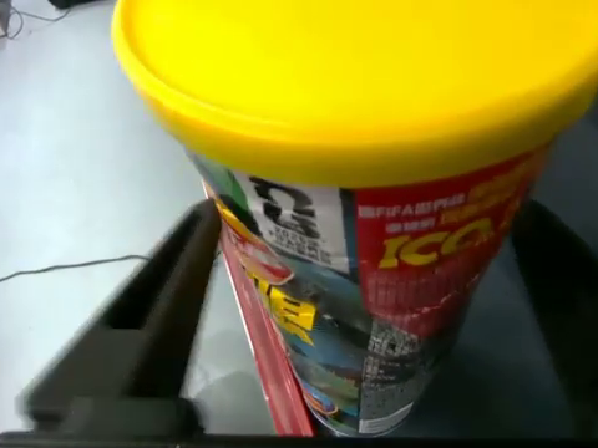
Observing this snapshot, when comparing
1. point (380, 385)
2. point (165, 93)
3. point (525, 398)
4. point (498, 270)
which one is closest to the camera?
point (165, 93)

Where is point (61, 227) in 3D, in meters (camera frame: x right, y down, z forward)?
(-0.769, 0.012, 1.405)

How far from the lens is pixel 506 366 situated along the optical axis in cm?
19.5

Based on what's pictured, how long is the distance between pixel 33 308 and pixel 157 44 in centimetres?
144.9

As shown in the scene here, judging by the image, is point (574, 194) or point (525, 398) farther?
point (574, 194)

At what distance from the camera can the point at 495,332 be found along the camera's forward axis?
20.7cm

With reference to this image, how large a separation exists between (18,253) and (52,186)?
26.7 cm

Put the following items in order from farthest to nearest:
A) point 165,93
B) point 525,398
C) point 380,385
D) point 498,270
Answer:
point 498,270, point 525,398, point 380,385, point 165,93

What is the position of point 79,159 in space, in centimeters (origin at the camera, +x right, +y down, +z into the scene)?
(-80.1, -23.3, 157.5)

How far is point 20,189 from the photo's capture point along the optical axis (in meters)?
1.56

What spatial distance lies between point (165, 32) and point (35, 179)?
1784 mm

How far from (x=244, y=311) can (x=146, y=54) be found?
21.0 cm

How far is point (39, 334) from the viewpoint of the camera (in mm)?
1212

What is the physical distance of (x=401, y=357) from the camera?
100 millimetres

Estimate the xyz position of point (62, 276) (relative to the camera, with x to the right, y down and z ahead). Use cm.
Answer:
(-70.8, 16.1, 130.0)

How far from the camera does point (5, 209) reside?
1.52 m

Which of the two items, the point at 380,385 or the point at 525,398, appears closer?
the point at 380,385

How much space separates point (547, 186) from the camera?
0.26 meters

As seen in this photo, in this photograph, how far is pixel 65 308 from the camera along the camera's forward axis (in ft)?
4.07

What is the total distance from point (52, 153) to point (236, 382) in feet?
5.56

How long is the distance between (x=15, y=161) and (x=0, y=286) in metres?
0.56

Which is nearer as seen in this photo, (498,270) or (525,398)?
(525,398)

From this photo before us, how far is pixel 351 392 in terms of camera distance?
0.439 ft
